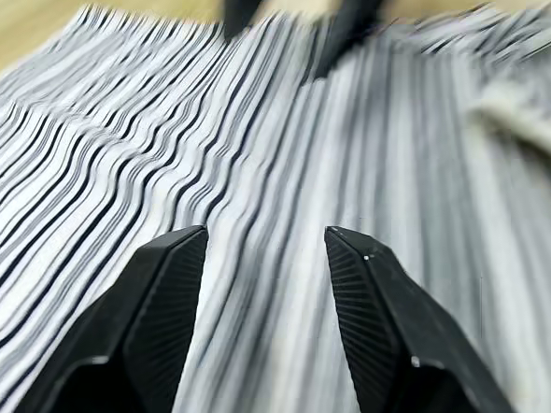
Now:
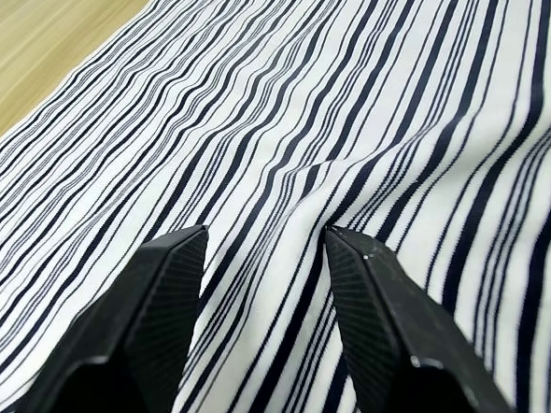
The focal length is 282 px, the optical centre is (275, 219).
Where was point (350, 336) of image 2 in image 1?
on the gripper
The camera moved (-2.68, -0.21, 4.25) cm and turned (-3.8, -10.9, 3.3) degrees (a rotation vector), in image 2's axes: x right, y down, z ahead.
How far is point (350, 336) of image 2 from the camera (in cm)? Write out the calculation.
Same point in image 1: it moves with the camera, so can't triangulate
Estimated depth ~ 7.3 cm
